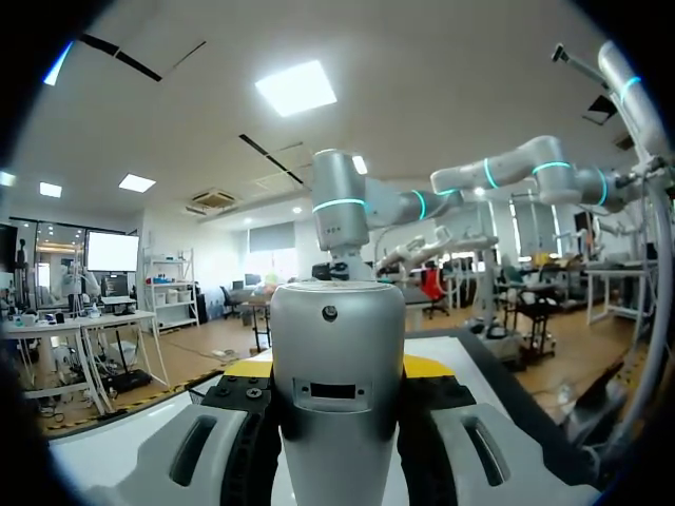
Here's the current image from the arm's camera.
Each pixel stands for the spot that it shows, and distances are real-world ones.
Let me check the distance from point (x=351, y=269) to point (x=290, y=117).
Around 7.6 ft
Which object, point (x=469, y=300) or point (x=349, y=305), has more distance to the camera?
Point (x=469, y=300)
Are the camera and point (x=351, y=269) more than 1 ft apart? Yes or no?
Yes
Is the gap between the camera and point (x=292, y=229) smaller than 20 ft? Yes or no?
Yes
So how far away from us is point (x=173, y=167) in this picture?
Around 7.6 ft
